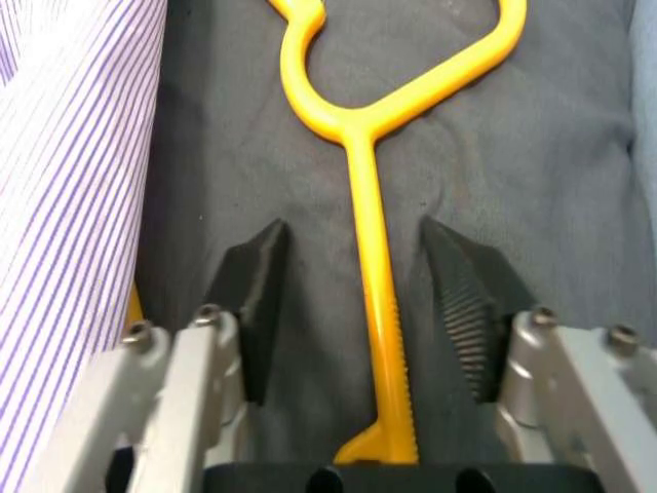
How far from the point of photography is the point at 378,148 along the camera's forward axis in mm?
147

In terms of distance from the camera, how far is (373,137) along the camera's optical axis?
0.462 feet

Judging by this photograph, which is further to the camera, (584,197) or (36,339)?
(584,197)

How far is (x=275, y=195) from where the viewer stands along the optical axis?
146 mm

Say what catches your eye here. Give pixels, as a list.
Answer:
- yellow hanger (371, 258)

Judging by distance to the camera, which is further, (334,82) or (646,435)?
(334,82)

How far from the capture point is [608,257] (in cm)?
13.2

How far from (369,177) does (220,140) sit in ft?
0.232

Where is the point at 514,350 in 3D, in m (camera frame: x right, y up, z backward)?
(0.047, -0.019, -0.082)

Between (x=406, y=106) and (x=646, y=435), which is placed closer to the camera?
(x=646, y=435)

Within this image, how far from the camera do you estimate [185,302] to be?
14.0 centimetres

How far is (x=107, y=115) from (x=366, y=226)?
99 millimetres

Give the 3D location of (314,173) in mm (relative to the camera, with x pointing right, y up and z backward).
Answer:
(-4, 25, -146)

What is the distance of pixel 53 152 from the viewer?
0.107 m

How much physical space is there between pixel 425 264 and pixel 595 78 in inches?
4.23

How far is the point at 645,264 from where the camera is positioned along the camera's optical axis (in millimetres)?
131

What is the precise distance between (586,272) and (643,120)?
0.067 metres

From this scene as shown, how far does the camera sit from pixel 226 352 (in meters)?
0.079
